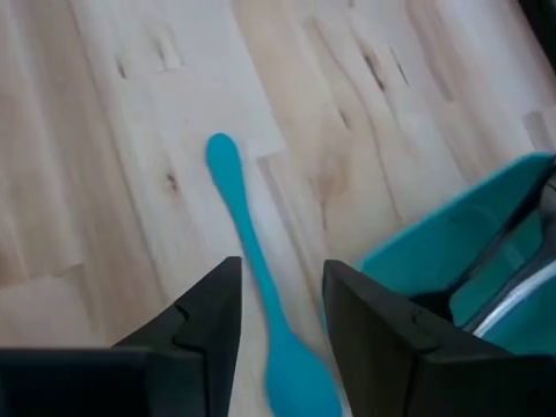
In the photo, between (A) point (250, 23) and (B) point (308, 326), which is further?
(A) point (250, 23)

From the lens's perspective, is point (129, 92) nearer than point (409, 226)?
Yes

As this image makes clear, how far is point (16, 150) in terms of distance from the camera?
0.639 ft

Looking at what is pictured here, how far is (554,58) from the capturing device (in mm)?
304

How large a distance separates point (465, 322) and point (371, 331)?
0.553 feet

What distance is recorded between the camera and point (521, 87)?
294mm

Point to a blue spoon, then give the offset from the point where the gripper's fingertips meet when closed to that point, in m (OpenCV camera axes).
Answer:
(243, 232), offset (-0.022, -0.005, 0.107)

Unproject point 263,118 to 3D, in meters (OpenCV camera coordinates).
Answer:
(-0.009, -0.056, 0.236)

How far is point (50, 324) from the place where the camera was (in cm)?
18.1

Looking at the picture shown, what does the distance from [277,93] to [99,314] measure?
167 millimetres

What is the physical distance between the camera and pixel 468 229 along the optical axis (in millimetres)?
239

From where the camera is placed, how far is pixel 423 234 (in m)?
0.24

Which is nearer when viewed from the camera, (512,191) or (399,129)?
(512,191)

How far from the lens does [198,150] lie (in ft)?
0.72

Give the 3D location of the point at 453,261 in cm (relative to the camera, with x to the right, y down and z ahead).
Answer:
(10.5, 3.2, 23.4)

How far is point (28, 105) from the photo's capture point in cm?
20.1

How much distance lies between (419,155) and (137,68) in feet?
0.62

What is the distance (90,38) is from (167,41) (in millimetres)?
45
